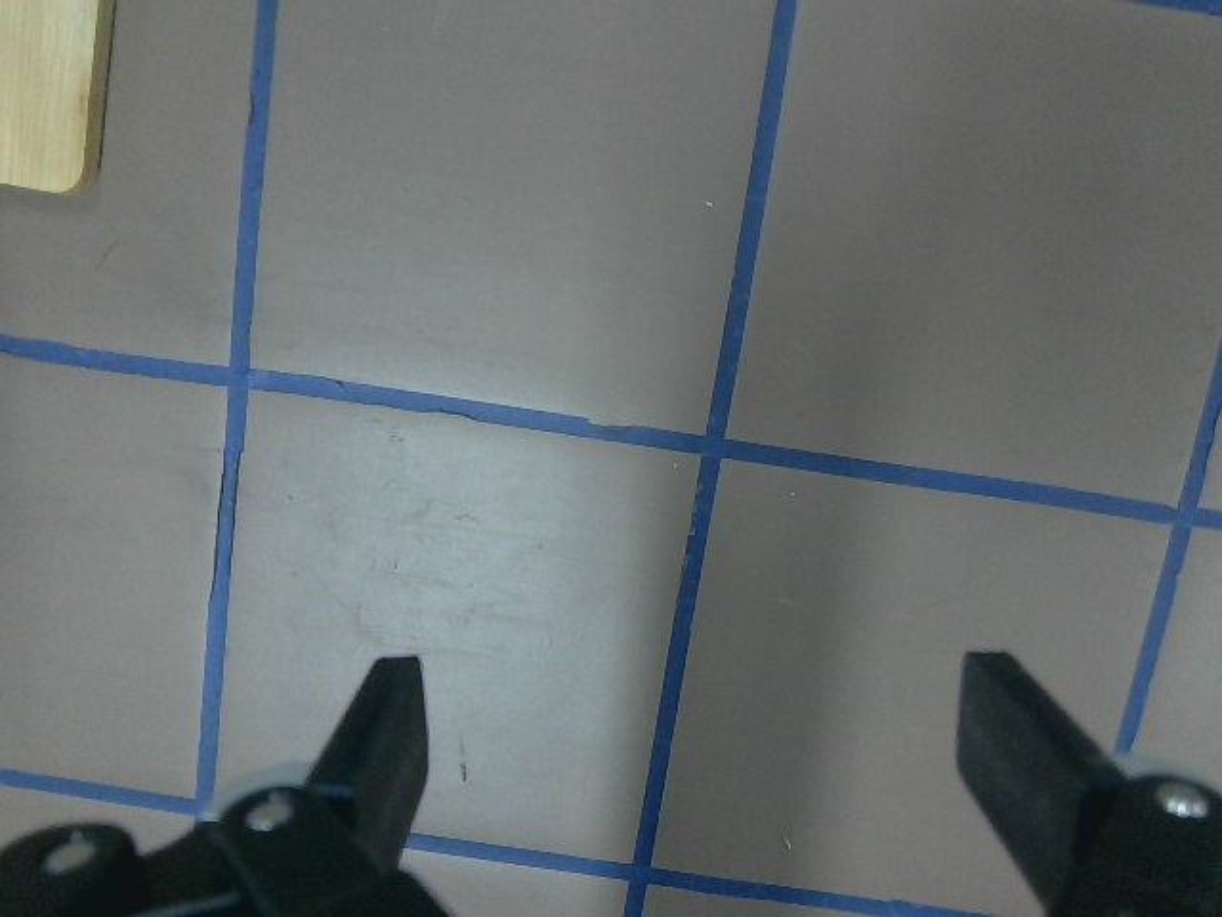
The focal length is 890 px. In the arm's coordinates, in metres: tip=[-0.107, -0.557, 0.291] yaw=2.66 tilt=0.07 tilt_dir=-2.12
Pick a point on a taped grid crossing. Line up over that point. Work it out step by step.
Taped grid crossing: pixel (642, 874)
Where the gripper would land: (661, 452)
Error right in the image ≈ -0.014 m
Error up in the image ≈ -0.232 m
Image right, in the arm's axes = (cos(yaw), sin(yaw)) = (cos(2.66), sin(2.66)) = (-0.886, 0.463)
Image up, in the arm's axes = (-sin(yaw), cos(yaw)) = (-0.463, -0.886)
Move = error right × image right + error up × image up = -0.014 × (-0.886, 0.463) + (-0.232) × (-0.463, -0.886) = (0.120, 0.199) m
New position = tip + move = (-0.107, -0.557) + (0.120, 0.199) = (0.013, -0.358) m
Distance to move = √(0.120² + 0.199²) = 0.232 m
Lined up already (within 0.02 m)? 0.232 ≥ 0.02, so no
